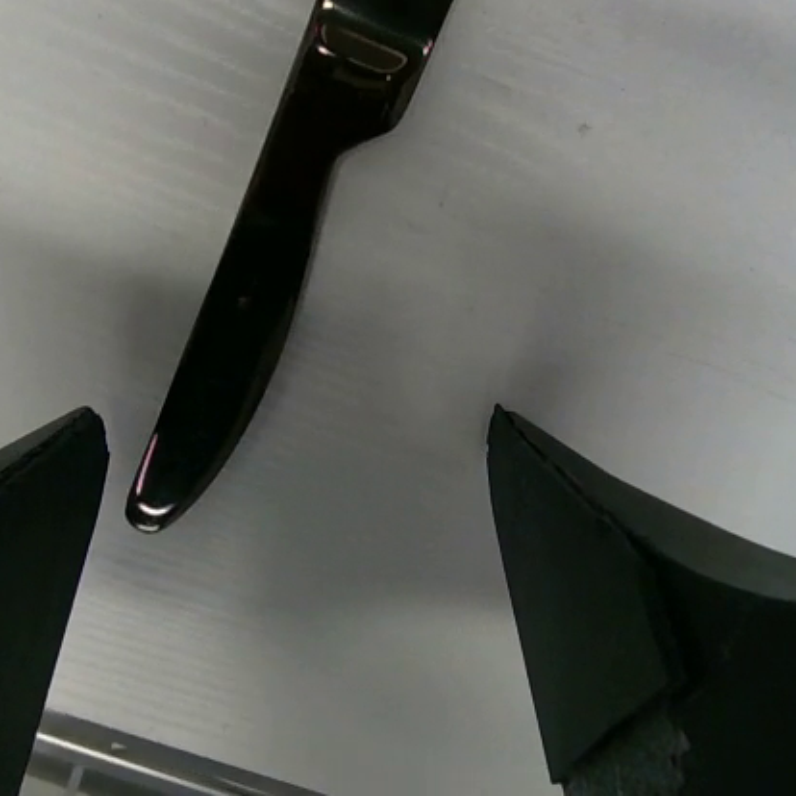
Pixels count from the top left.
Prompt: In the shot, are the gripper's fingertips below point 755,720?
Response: no

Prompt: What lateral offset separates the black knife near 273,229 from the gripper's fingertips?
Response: 3 millimetres left

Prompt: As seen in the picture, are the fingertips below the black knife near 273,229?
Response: yes

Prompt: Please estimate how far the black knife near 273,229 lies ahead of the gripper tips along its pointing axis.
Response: 16 millimetres

